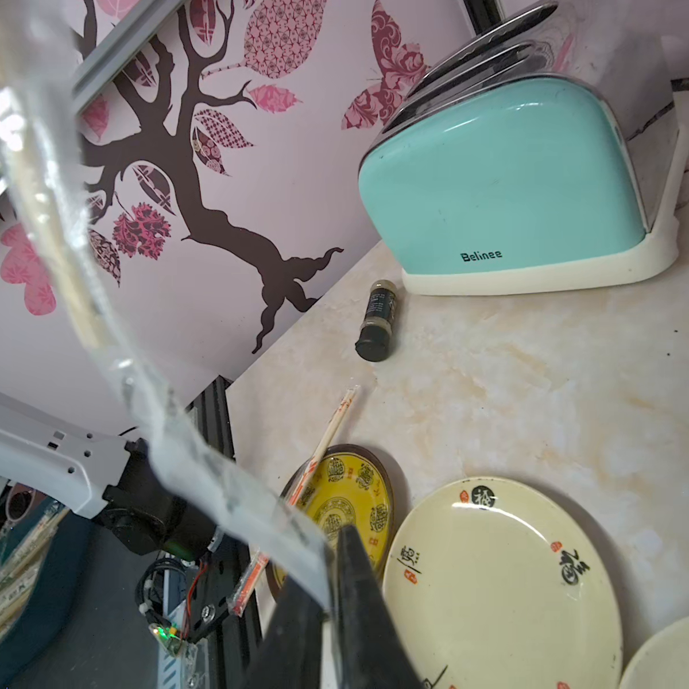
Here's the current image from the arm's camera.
axial distance tip to the mint toaster at (508, 191) ... 0.286 metres
required lateral move for the small dark bottle at (378, 318) ... right
the mint toaster at (508, 191) horizontal side vs hand ... right
